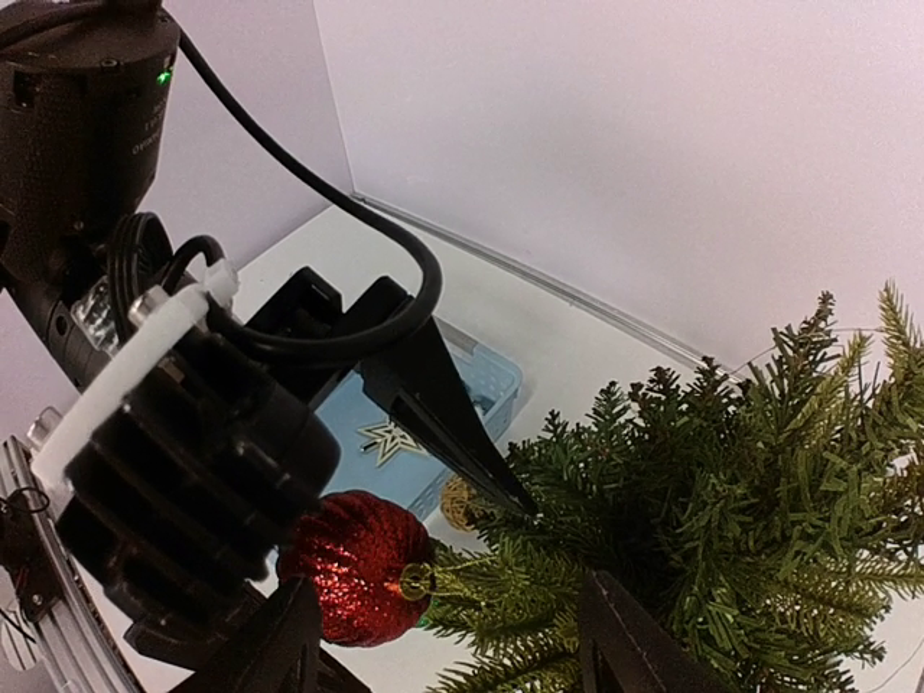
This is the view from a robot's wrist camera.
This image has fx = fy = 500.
To reach the tree @ (752,508) starting at the red glitter ball @ (354,547), which would be the wrong way to move in the image, left or right? Answer: Left
If the tree @ (752,508) and the red glitter ball @ (354,547) were accidentally swapped, on which side of the red glitter ball @ (354,547) would the tree @ (752,508) then be, right or left? Answer: Left
